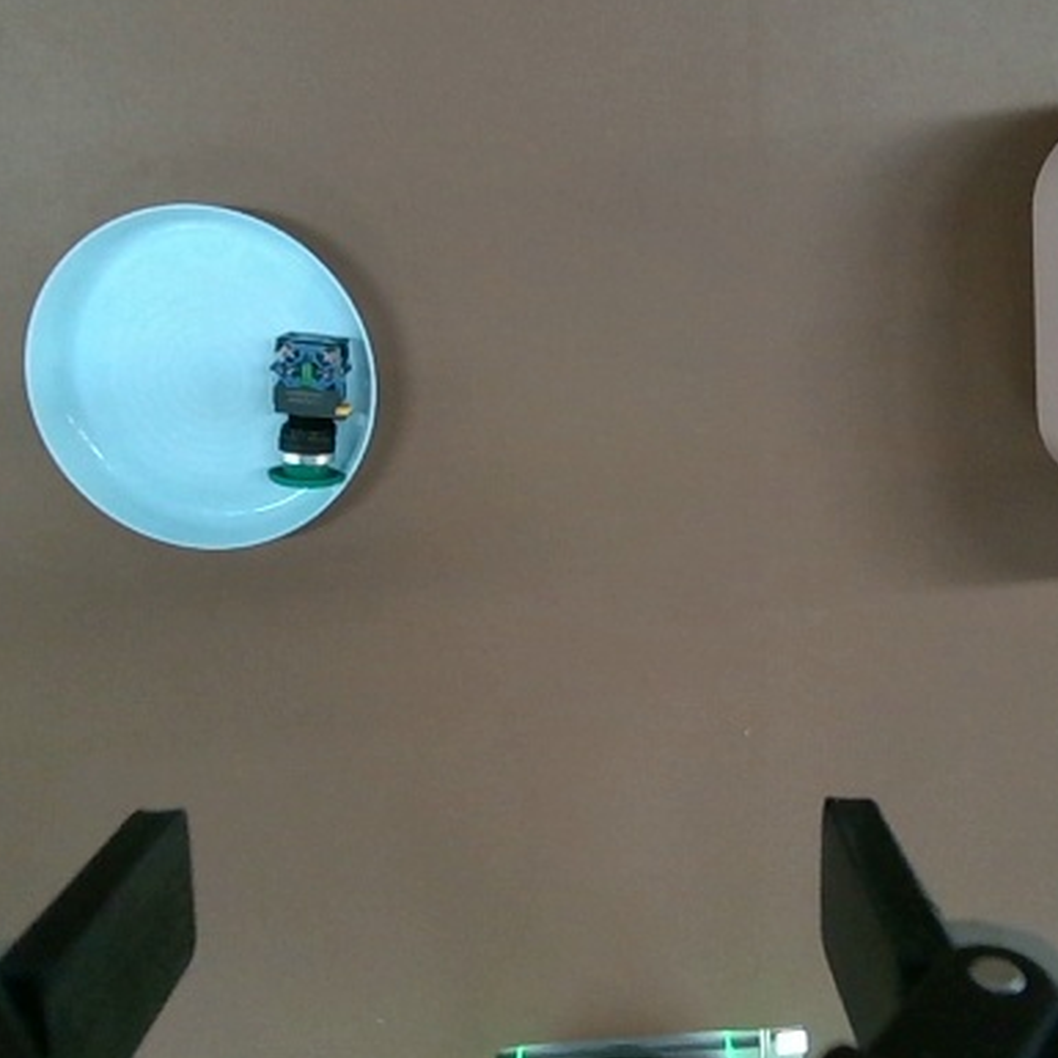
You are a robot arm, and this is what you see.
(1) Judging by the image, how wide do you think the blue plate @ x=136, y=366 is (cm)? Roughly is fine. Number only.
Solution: 18
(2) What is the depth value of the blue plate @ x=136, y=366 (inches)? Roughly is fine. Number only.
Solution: 22
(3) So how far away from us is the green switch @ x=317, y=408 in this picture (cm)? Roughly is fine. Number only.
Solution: 55
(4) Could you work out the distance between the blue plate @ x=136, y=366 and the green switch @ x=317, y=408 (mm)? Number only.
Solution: 109
